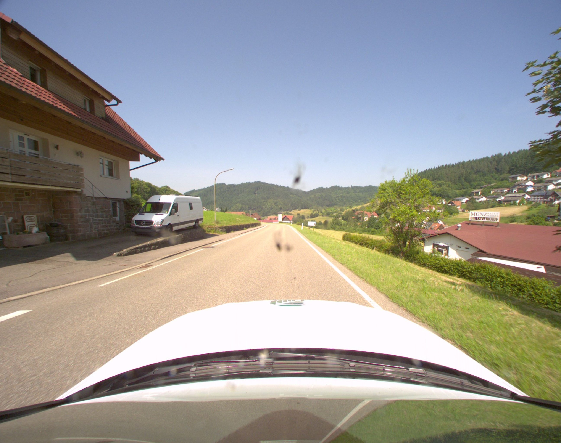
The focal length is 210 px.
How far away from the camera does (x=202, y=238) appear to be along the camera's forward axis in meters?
17.2

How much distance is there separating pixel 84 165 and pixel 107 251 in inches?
250

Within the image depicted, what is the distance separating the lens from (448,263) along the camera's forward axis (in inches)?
743

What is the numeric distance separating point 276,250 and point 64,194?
10424mm

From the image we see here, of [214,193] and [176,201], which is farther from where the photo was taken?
[214,193]

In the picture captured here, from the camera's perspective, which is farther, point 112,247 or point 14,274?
point 112,247

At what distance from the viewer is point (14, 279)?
535cm

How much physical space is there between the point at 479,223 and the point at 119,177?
159 ft

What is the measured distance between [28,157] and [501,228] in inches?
1896

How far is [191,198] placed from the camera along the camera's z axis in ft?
54.2

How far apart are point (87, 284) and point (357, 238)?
33.8 m

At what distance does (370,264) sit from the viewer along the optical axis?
6653mm

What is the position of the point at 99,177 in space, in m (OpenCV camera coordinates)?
(-11.08, -2.56, 12.56)

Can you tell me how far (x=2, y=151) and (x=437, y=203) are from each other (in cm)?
2612

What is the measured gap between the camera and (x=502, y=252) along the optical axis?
24.6m

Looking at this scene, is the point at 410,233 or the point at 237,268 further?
the point at 410,233

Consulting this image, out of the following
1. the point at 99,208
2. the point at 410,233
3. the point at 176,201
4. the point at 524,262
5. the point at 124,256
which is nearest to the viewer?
the point at 124,256

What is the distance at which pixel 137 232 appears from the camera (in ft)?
39.2

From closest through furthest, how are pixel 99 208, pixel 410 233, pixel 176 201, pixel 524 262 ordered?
pixel 99 208, pixel 176 201, pixel 410 233, pixel 524 262

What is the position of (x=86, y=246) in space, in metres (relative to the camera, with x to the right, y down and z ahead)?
(-8.70, 1.14, 9.23)

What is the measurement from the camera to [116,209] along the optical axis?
574 inches

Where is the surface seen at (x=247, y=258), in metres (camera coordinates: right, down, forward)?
(-1.48, 1.54, 8.55)

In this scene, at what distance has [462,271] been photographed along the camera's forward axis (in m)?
17.7
